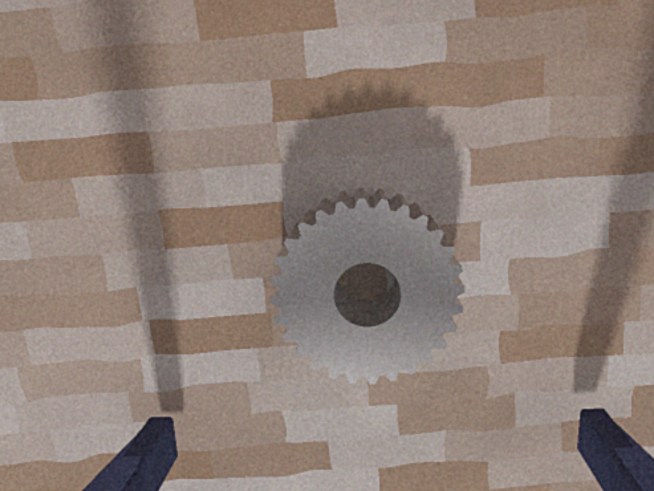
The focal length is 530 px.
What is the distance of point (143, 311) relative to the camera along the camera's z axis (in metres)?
0.137

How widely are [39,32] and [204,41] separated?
0.037m

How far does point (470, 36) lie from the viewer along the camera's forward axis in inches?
4.62

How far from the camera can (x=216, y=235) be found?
0.132 m

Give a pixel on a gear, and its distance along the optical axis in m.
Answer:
(384, 319), 0.118 m

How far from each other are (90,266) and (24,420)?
48mm

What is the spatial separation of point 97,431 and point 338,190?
92 mm

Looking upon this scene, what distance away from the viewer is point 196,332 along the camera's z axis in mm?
138

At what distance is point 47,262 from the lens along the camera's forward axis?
5.35 inches

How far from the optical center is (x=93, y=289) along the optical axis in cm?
13.7

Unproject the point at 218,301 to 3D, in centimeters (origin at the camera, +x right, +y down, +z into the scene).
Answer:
(-2.7, 1.4, 13.6)

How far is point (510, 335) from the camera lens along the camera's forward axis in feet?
0.437

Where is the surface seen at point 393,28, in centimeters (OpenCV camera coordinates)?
(1.5, -4.9, 11.8)

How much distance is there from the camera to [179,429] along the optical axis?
0.145 metres
